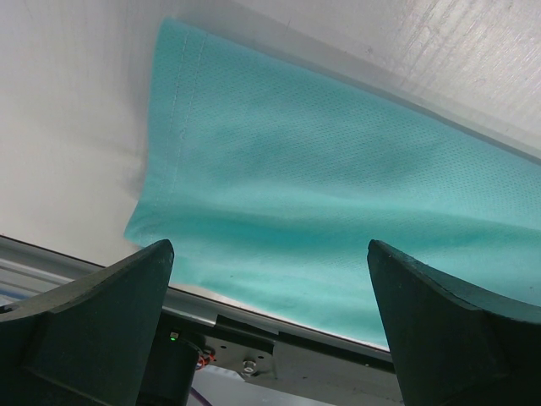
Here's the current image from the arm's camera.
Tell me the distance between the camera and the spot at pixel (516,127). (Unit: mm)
approximately 144 mm

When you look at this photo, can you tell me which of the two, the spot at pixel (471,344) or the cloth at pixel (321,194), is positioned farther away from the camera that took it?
the cloth at pixel (321,194)

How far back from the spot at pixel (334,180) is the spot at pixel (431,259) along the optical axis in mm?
approximately 30 mm

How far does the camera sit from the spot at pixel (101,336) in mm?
approximately 88 mm

